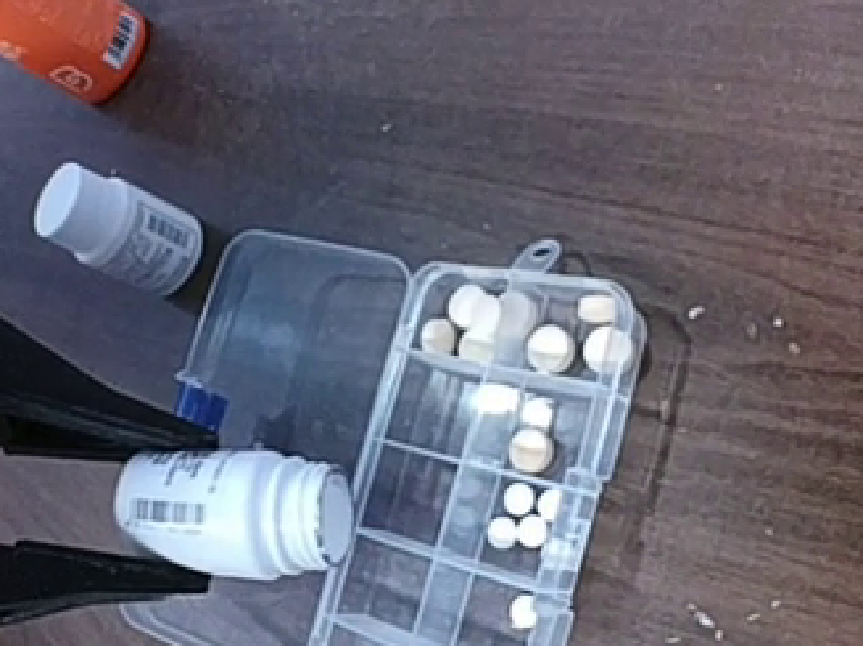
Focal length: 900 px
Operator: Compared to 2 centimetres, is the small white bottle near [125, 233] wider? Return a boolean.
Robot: true
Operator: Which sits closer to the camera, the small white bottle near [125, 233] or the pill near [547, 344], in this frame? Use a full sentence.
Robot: In the comparison between the small white bottle near [125, 233] and the pill near [547, 344], the closer to the camera is the pill.
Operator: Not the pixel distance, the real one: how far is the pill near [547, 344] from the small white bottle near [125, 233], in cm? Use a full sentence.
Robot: The Euclidean distance from the pill near [547, 344] to the small white bottle near [125, 233] measures 16.2 centimetres.
